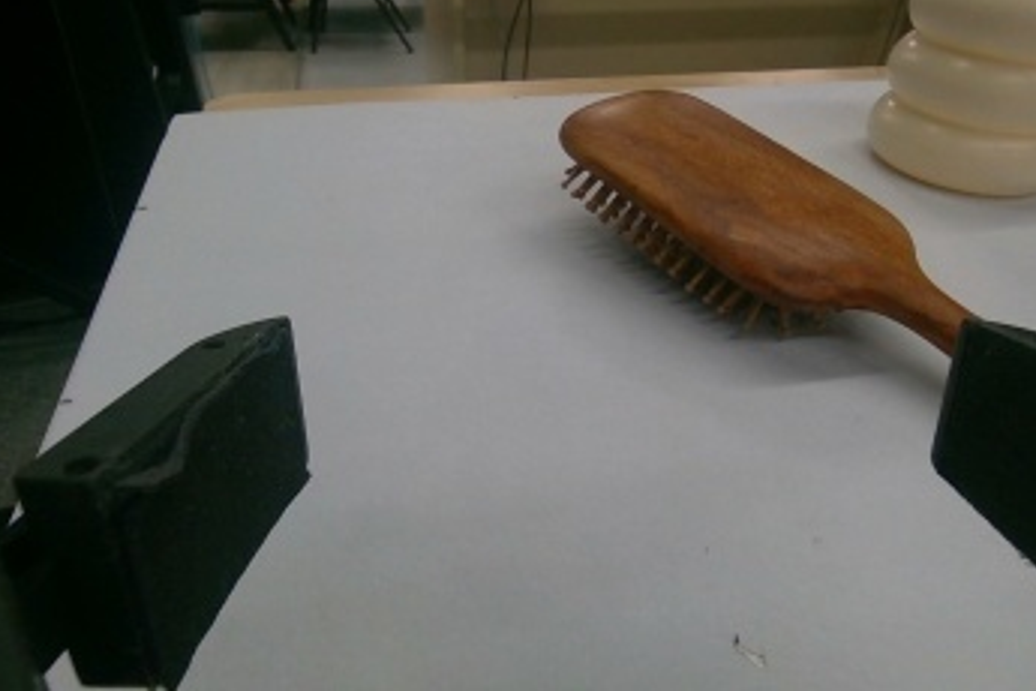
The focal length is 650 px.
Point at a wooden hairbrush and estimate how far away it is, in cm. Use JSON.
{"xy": [776, 241], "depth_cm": 21.1}
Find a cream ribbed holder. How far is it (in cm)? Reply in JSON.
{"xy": [1001, 64], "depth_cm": 30.7}
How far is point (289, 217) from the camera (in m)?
0.287
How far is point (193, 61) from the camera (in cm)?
132.3
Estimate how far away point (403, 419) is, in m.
0.193
